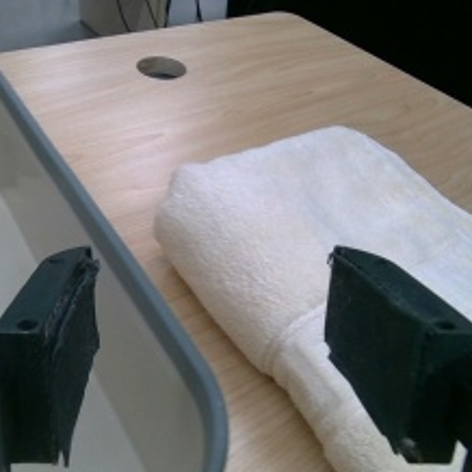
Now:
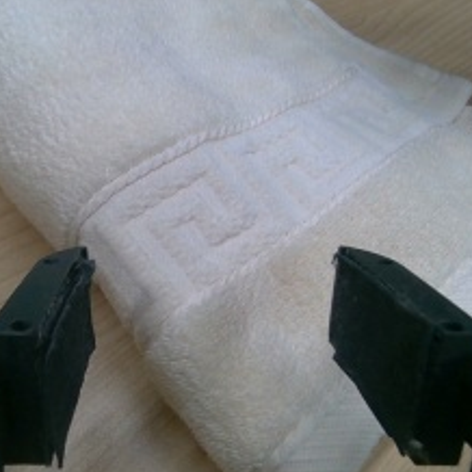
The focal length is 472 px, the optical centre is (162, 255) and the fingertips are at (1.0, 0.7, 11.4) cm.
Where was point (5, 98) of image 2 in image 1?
[222, 243]
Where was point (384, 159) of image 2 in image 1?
out of view
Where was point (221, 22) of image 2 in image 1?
[357, 190]
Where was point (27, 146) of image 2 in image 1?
[239, 280]
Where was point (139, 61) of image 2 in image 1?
[314, 225]
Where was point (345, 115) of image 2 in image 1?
[456, 273]
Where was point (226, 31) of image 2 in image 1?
[361, 198]
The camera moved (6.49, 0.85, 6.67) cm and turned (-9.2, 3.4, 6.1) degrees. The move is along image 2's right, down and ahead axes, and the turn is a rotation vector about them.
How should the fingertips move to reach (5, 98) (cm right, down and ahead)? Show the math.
Same point in image 1: (222, 243)
Lens distortion: small
Corrected for the turn = (222, 243) rotated by (9.2, -3.4, -6.1) degrees = (189, 162)
Disparity in x = 189 - 5 = 184 px
Pixels from centre = 189 - 162 = 27 px
Depth = (focal length · move right - pixels from centre · move ahead) / disparity = (472 · 6.49 - 27 · 6.67) / 184 = (3063.28 - 180.09) / 184 = 2883.19 / 184 = 15.7 cm
Right of the camera = (x - centre x) · depth / focal length = (5 - 162) · 15.7 / 472 = -5.2 cm
Down from the camera = (y - centre y) · depth / focal length = (98 - 255) · 15.7 / 472 = -5.2 cm
From the fingertips = (right, down, depth) - fingertips = (-5.2, -5.2, 15.7) - (1.0, 0.7, 11.4) = (-6.2, -5.9, 4.3) cm
Would the fingertips close on that exact spot? no
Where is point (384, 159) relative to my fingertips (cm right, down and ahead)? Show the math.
Same point in image 1: out of view, so can't triangulate
Depth by eye ≈ 16.5 cm
Right of the camera = (x - centre x) · depth / focal length = (384 - 162) · 16.5 / 472 = 7.8 cm
Down from the camera = (y - centre y) · depth / focal length = (159 - 255) · 16.5 / 472 = -3.4 cm
From the fingertips = (right, down, depth) - fingertips = (7.8, -3.4, 16.5) - (1.0, 0.7, 11.4) = (6.8, -4.1, 5.1) cm
Would the fingertips close on that exact spot? no
